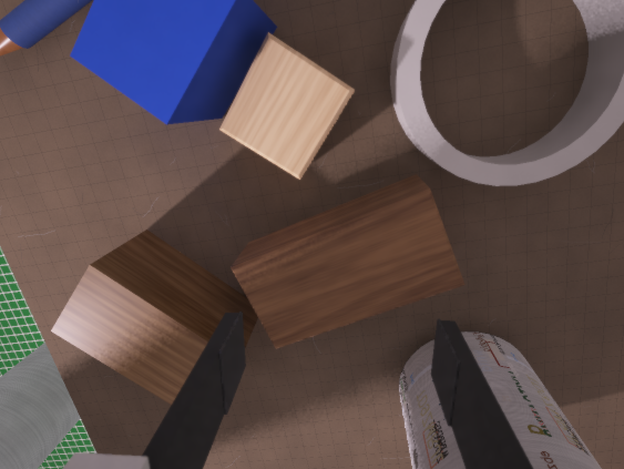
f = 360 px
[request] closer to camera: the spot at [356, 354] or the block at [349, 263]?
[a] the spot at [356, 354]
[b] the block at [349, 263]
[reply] b
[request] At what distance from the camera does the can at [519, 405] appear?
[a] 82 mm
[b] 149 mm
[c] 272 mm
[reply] b
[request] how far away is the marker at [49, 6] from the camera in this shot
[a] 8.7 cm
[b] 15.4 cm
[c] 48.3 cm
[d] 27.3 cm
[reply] b
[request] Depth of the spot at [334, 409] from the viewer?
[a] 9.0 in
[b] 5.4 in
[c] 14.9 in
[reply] a
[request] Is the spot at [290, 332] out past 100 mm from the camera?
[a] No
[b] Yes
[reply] b
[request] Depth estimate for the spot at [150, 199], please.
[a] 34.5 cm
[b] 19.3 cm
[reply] b
